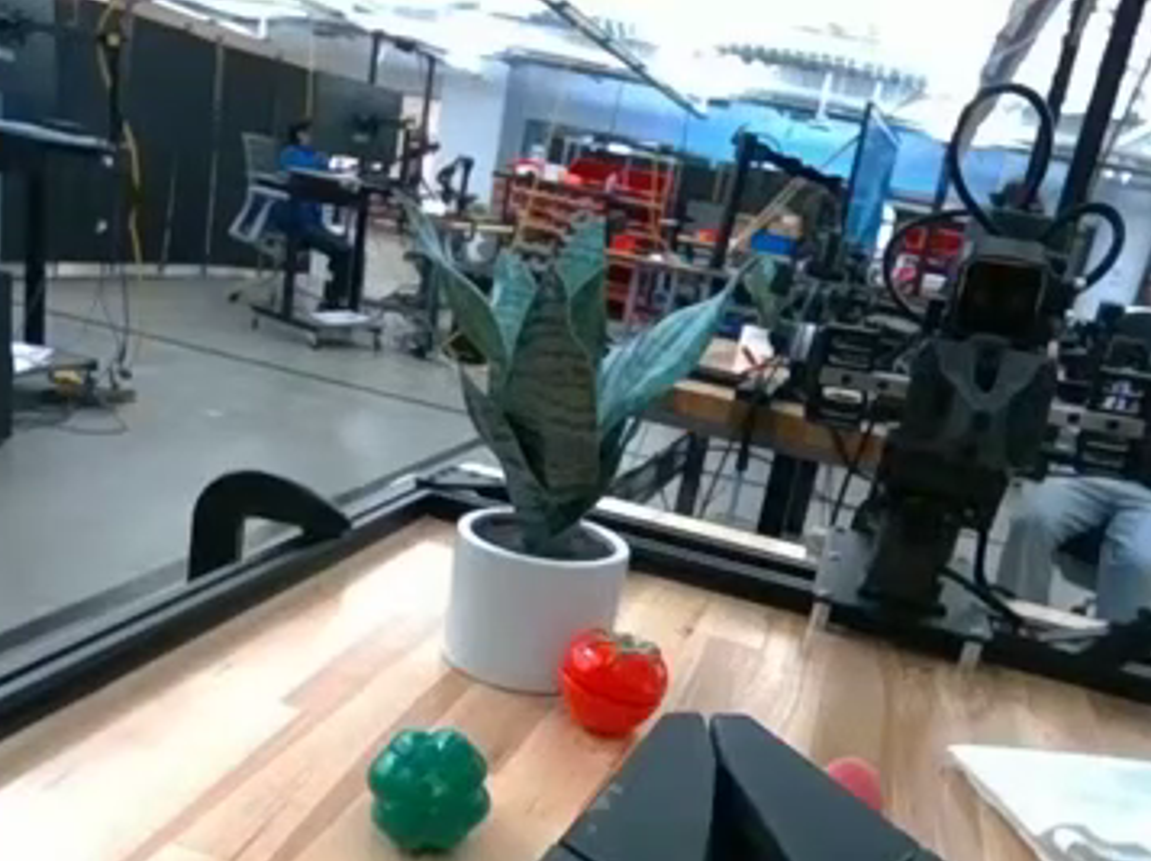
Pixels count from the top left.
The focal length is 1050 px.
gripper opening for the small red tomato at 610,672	2.1 inches
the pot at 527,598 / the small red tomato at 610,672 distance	2.5 inches
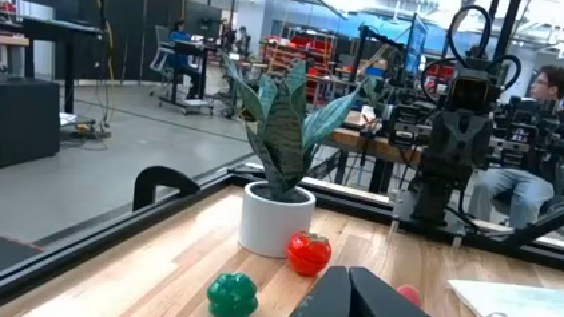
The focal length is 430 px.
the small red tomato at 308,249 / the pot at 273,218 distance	2.5 inches
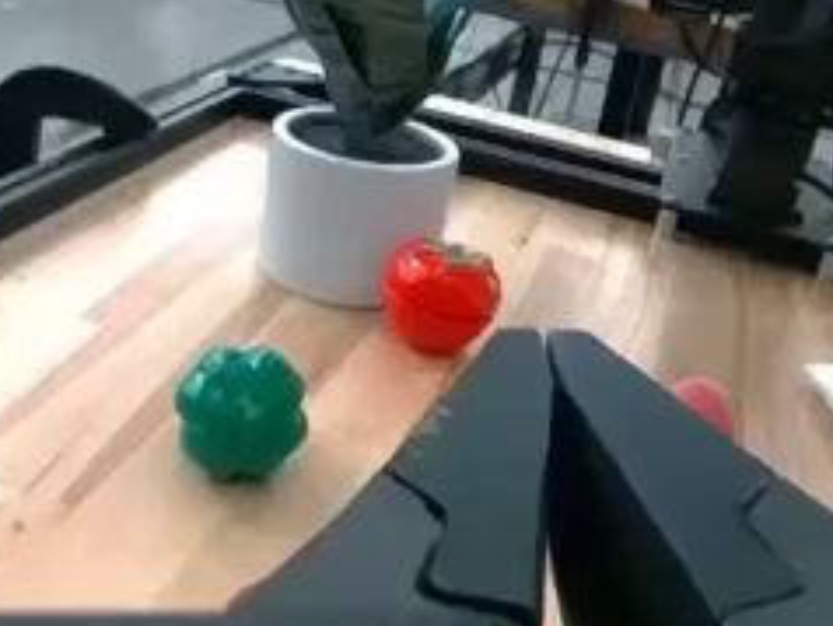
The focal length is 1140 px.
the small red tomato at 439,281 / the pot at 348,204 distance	2.5 inches
